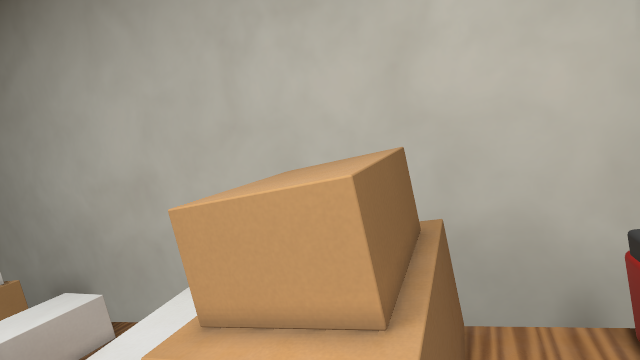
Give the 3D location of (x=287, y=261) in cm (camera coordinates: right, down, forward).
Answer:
(-4.0, 9.9, 40.0)

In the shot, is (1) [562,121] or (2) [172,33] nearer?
(1) [562,121]

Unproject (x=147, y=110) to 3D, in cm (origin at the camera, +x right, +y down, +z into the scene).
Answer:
(-75.1, -30.2, 143.0)

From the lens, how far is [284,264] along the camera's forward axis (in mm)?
403

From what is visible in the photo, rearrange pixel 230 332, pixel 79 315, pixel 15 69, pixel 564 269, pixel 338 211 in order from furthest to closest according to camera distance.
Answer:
pixel 15 69 > pixel 79 315 > pixel 564 269 > pixel 230 332 > pixel 338 211

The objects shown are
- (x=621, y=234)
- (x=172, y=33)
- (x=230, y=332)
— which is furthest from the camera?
(x=172, y=33)

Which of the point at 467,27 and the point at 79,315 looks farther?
the point at 79,315

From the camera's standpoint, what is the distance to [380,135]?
3.475 feet

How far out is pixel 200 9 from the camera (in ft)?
4.056

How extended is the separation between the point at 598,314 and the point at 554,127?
0.536 meters

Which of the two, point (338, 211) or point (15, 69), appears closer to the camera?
point (338, 211)

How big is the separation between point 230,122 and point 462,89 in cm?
82.6

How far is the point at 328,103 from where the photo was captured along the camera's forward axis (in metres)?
1.108

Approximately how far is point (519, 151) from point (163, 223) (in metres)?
1.439

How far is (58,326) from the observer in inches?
39.69

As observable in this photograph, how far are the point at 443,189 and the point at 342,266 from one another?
73.6cm

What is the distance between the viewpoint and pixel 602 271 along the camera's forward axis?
89.2 cm

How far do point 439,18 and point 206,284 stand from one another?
0.918 meters

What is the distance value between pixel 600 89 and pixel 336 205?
86.7 cm

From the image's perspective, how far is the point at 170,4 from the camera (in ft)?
4.216

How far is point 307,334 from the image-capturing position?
0.397 meters

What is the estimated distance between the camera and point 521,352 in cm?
64.0

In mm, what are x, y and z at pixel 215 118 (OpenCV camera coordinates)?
(-413, -243, 1298)
